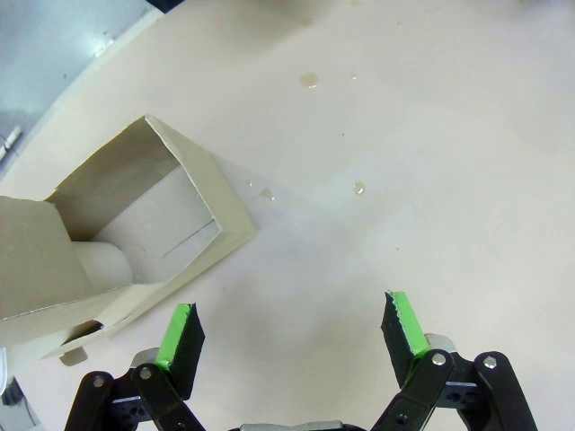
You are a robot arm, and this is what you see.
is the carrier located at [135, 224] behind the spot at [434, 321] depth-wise Yes
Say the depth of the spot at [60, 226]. The depth is 17.1 cm.
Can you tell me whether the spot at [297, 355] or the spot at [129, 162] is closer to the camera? That's the spot at [129, 162].
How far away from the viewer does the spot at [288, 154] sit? Approximately 24.6 cm.
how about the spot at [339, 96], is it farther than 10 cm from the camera Yes
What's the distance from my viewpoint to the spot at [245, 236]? Roughly 22.1 cm.
